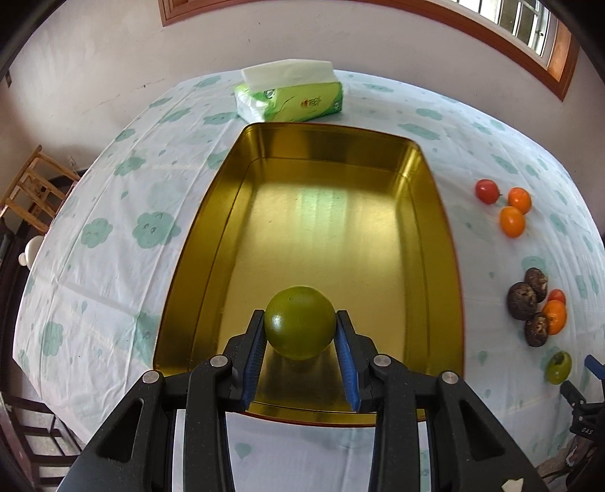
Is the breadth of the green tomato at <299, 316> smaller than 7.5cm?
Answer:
Yep.
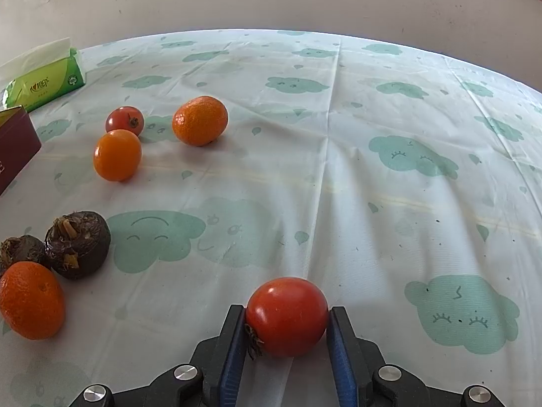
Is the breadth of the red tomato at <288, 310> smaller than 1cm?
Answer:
Nope.
